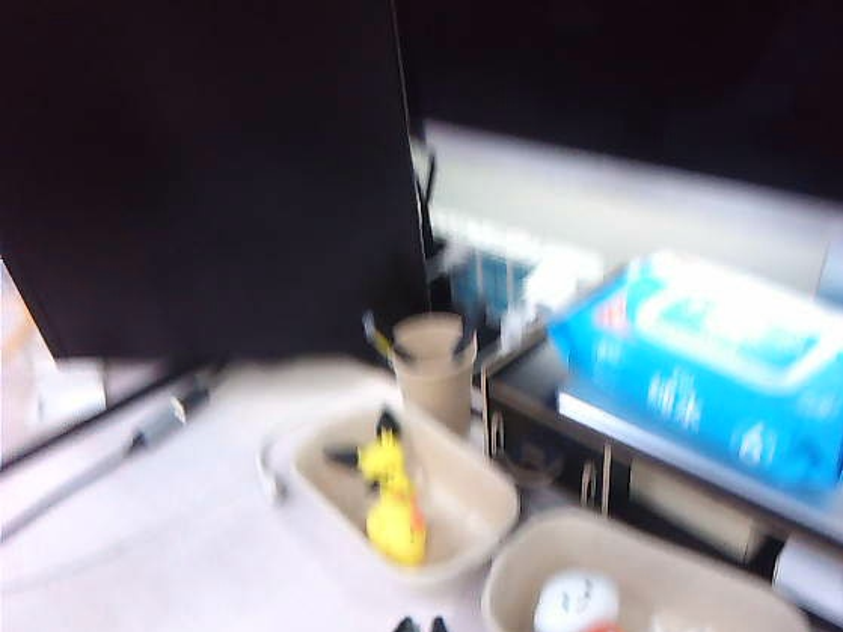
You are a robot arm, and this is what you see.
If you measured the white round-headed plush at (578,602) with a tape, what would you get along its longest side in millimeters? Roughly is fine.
approx. 59 millimeters
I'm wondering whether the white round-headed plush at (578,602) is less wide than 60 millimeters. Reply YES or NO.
YES
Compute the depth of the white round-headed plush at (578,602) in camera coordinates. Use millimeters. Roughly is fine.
approx. 432 millimeters
